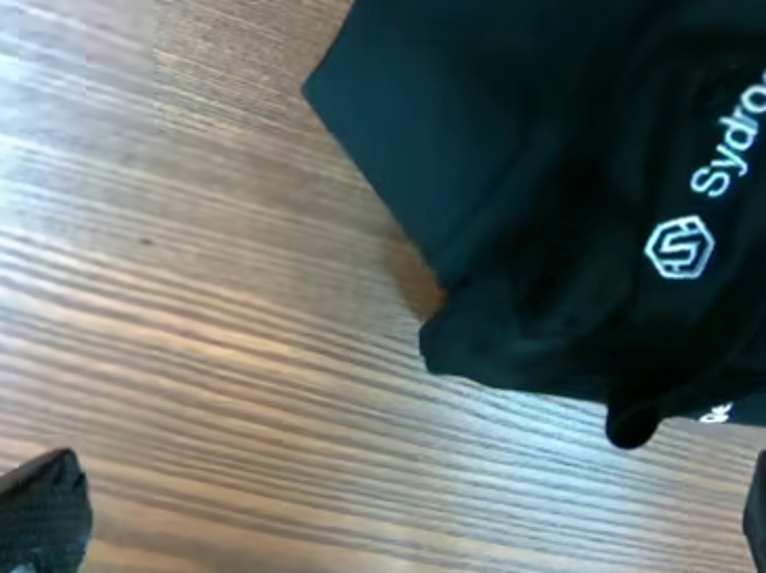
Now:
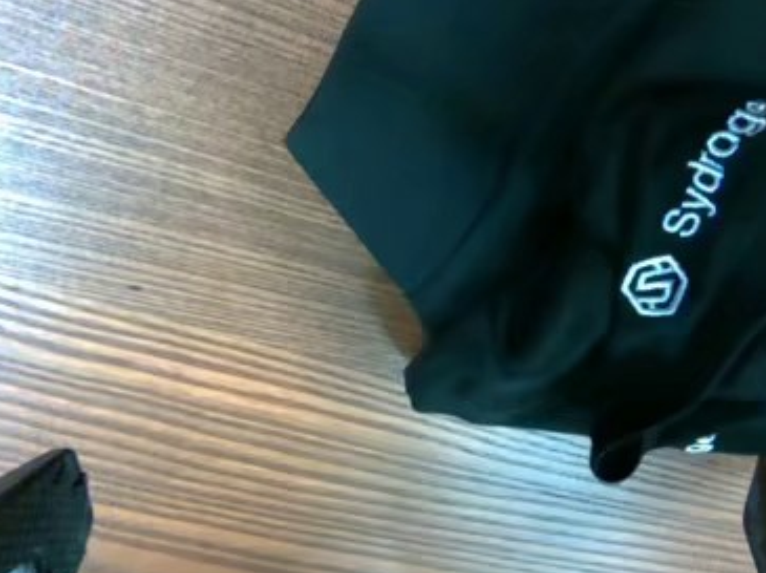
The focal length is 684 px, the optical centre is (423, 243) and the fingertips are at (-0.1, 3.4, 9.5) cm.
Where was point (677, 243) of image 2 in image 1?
[704, 203]
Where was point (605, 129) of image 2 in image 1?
[635, 82]
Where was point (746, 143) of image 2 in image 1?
out of view
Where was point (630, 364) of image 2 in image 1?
[651, 327]
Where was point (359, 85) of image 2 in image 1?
[380, 33]
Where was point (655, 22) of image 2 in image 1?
out of view
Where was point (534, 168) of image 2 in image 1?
[560, 124]
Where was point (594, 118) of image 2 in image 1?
[627, 69]
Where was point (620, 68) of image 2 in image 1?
[657, 15]
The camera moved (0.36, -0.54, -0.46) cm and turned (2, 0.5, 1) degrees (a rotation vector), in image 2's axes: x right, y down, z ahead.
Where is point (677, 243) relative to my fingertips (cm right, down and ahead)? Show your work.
In image 1: (704, 203)
Lens distortion: small
Without the rotation = (704, 203) rotated by (-2, -0.5, -1) degrees = (696, 222)
Shift in y = 222 − 243 = -21 px
Pixels from centre = 222 − 243 = -21 px
Depth = (focal length × move down − pixels from centre × move ahead) ÷ shift = (684 × (-0.54) − (-21) × (-0.46)) ÷ (-21) = (-369.36 − 9.66) ÷ (-21) = -379.02 ÷ (-21) = 18.0 cm
Right of the camera = (x − centre x) × depth ÷ focal length = (677 − 423) × 18.0 ÷ 684 = 6.7 cm
Down from the camera = (y − centre y) × depth ÷ focal length = (243 − 243) × 18.0 ÷ 684 = 0.0 cm
From the fingertips = (right, down, depth) − fingertips = (6.7, 0.0, 18.0) − (-0.1, 3.4, 9.5) = (6.8, -3.4, 8.5) cm
Between the fingers? no
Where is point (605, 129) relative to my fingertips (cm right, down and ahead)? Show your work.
In image 1: (635, 82)
Lens distortion: small
Without the rotation = (635, 82) rotated by (-2, -0.5, -1) degrees = (624, 104)
Shift in y = 104 − 129 = -25 px
Pixels from centre = 104 − 243 = -139 px
Depth = (focal length × move down − pixels from centre × move ahead) ÷ shift = (684 × (-0.54) − (-139) × (-0.46)) ÷ (-25) = (-369.36 − 63.94) ÷ (-25) = -433.3 ÷ (-25) = 17.3 cm
Right of the camera = (x − centre x) × depth ÷ focal length = (605 − 423) × 17.3 ÷ 684 = 4.6 cm
Down from the camera = (y − centre y) × depth ÷ focal length = (129 − 243) × 17.3 ÷ 684 = -2.9 cm
From the fingertips = (right, down, depth) − fingertips = (4.6, -2.9, 17.3) − (-0.1, 3.4, 9.5) = (4.7, -6.3, 7.8) cm
Between the fingers? no
